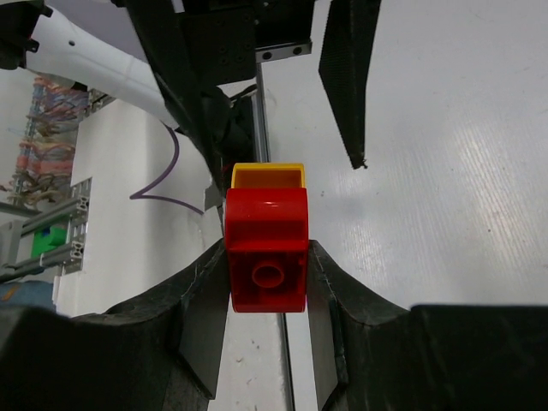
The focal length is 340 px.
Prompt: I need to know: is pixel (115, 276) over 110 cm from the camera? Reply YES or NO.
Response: NO

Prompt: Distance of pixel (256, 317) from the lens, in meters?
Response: 0.51 m

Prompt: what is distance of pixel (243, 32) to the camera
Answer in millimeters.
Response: 184 mm

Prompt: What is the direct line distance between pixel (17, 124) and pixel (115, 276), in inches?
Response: 68 in

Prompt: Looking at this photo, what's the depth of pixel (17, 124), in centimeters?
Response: 186 cm

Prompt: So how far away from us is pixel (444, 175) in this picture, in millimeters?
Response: 433 mm

